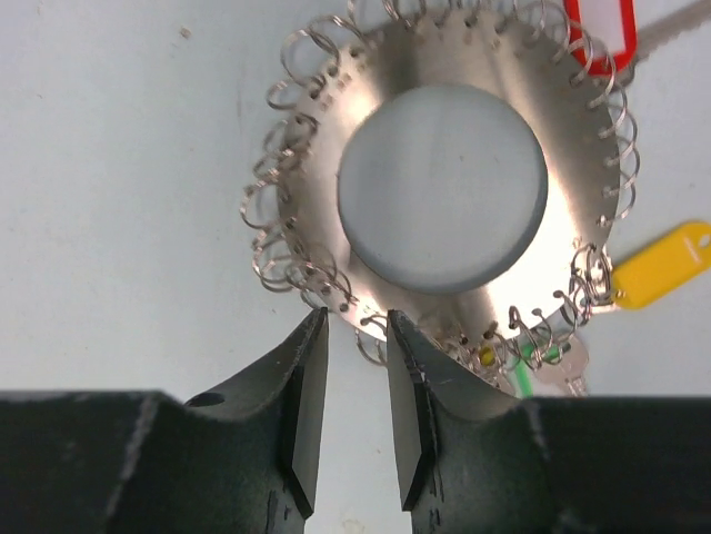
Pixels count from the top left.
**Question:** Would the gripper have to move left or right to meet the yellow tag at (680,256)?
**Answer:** right

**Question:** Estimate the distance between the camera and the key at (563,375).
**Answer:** 204 mm

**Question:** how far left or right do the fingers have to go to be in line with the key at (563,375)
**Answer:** 97 mm to the right

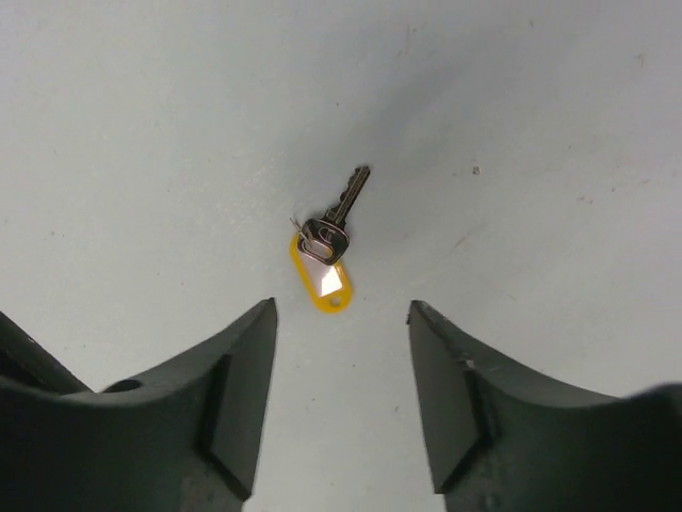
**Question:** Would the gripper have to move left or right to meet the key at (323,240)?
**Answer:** left

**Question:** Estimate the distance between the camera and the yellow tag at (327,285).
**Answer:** 224 mm

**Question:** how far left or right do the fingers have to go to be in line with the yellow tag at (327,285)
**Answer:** 8 mm to the left

